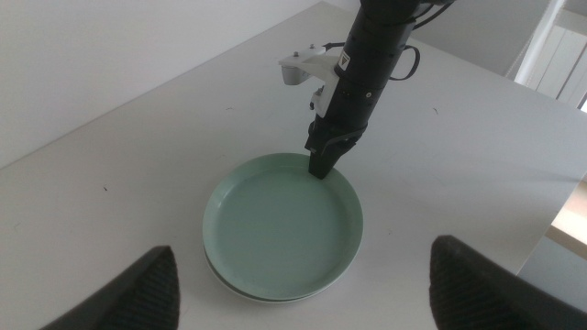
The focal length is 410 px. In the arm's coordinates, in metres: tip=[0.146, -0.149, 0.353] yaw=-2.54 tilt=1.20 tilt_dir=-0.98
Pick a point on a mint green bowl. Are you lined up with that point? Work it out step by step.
Mint green bowl: pixel (280, 229)
Going straight down, the gripper lands: below the picture
Offset right in the picture ≈ -0.026 m
Offset up in the picture ≈ 0.259 m
Picture right, in the arm's axes = (cos(yaw), sin(yaw)) = (cos(-2.54), sin(-2.54)) = (-0.824, -0.566)
Picture up, in the arm's axes = (-sin(yaw), cos(yaw)) = (0.566, -0.824)
Move = offset right × picture right + offset up × picture up = -0.026 × (-0.824, -0.566) + 0.259 × (0.566, -0.824) = (0.168, -0.199) m
Target = tip + move = (0.146, -0.149) + (0.168, -0.199) = (0.314, -0.348) m
Distance to move = √(0.168² + (-0.199)²) = 0.260 m
Lined up (within 0.02 m)? 0.260 ≥ 0.02, so no
